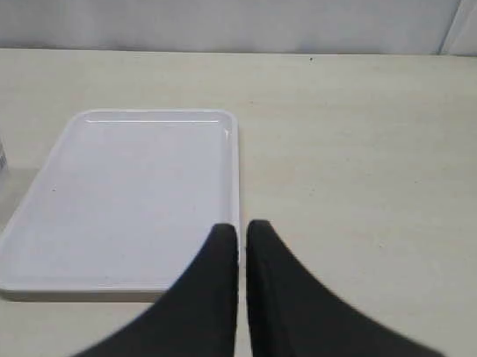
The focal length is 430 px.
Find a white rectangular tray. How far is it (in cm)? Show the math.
Location: (133, 185)
Edge pixels: (20, 204), (238, 204)
Size in the image = 238 - 20 = 218 px
True size ≈ 18.8 cm
Distance from the camera = focal length × true size / size in the image = 430 × 18.8 / 218 = 37.1 cm
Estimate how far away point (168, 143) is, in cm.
46.1
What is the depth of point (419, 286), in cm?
32.1
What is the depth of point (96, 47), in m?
0.66
